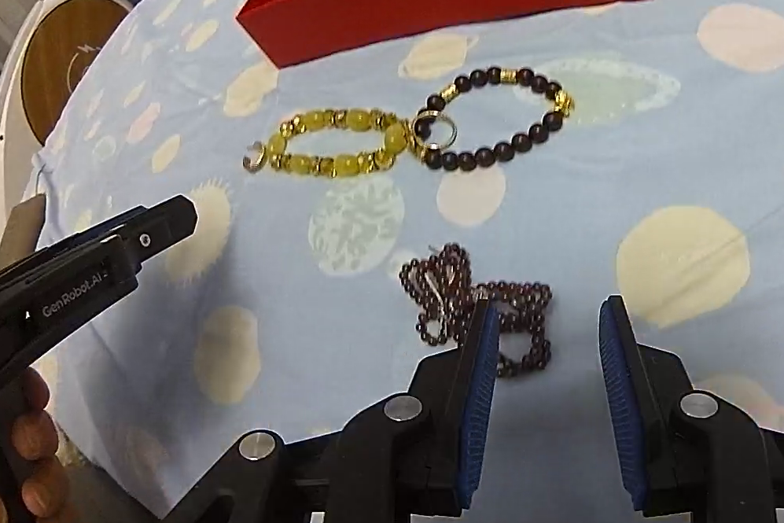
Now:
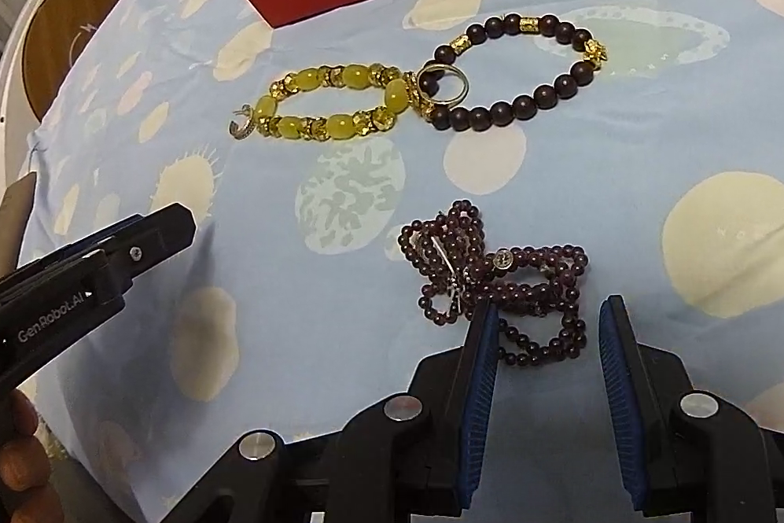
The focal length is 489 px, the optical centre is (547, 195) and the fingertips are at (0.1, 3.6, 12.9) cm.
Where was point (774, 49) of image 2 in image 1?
[720, 96]
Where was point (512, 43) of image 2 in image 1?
[493, 92]
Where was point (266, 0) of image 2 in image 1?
[272, 43]
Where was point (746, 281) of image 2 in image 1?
[683, 297]
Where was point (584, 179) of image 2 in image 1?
[553, 215]
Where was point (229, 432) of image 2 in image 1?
[234, 432]
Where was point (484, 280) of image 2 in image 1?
[466, 310]
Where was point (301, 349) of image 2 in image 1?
[316, 360]
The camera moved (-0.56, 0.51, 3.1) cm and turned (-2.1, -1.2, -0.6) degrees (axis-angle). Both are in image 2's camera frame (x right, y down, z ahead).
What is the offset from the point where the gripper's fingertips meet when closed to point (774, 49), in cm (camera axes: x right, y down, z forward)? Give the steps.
Match in image 1: (720, 96)
Lens distortion: too large to triangulate
Depth ≈ 15.5 cm
Right of the camera ≈ 8.0 cm
Down from the camera ≈ -5.2 cm
Offset = (right, down, depth) - fingertips = (8.0, -5.2, 15.5) - (0.1, 3.6, 12.9) = (7.9, -8.8, 2.6) cm
Would closing now pinch that exact spot? no
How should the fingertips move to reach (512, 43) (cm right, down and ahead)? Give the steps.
Match in image 1: (493, 92)
Lens distortion: too large to triangulate
Depth ≈ 18.5 cm
Right of the camera ≈ -1.4 cm
Down from the camera ≈ -6.0 cm
Offset = (right, down, depth) - fingertips = (-1.4, -6.0, 18.5) - (0.1, 3.6, 12.9) = (-1.5, -9.6, 5.6) cm
Would closing now pinch that exact spot? no
